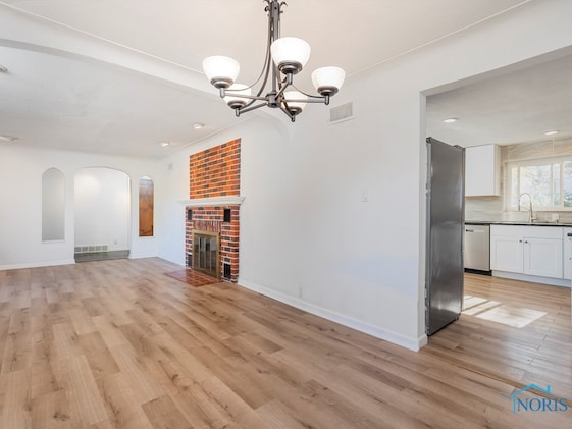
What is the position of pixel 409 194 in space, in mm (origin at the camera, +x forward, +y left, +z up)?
(2405, -1039, 170)

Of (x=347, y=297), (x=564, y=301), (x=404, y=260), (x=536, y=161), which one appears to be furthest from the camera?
(x=536, y=161)

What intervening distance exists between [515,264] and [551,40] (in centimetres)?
402

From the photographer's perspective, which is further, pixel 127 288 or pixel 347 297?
pixel 127 288

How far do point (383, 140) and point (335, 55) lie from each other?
819mm

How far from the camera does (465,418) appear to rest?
1.55m

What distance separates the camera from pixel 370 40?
2.19 m

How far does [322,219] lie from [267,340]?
1.34 meters

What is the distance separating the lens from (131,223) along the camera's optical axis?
699cm

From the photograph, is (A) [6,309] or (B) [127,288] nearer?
(A) [6,309]

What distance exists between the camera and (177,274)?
5.20 meters

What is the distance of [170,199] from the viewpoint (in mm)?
6914

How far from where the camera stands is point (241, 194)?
451 centimetres

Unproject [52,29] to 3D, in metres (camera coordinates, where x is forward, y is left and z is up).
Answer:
(2.10, 1.64, 1.31)

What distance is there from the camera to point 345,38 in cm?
216

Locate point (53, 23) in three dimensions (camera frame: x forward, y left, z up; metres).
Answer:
(2.07, 1.61, 1.32)

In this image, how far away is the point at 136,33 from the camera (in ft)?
7.11

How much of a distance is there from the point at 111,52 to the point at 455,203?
11.3 feet

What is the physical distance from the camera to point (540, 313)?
10.3 ft

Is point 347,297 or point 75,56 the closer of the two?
point 75,56

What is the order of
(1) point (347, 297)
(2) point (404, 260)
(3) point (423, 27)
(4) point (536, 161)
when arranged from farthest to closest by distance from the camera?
(4) point (536, 161)
(1) point (347, 297)
(2) point (404, 260)
(3) point (423, 27)

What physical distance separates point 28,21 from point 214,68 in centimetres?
155

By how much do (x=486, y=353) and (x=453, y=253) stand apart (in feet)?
3.30
